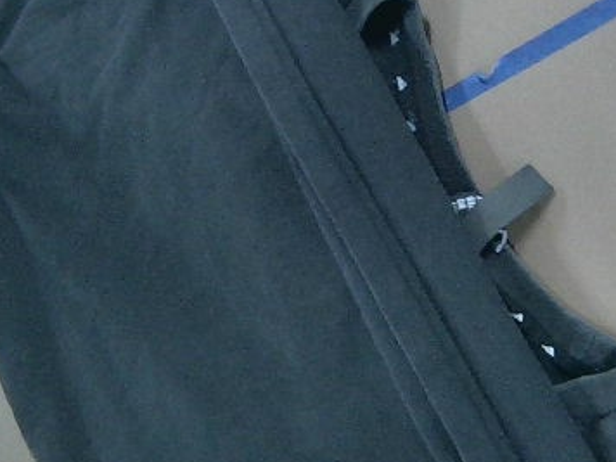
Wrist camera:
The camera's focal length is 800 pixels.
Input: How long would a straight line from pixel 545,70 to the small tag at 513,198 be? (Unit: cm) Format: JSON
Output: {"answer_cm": 5.5}
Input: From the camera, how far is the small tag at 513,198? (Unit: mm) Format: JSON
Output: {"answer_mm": 325}
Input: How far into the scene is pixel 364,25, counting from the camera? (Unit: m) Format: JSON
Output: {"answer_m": 0.357}
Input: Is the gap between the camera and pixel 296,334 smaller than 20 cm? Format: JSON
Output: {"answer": false}
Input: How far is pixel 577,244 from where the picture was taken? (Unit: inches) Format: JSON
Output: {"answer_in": 12.6}
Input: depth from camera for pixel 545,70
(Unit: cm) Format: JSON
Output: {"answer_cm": 32.2}
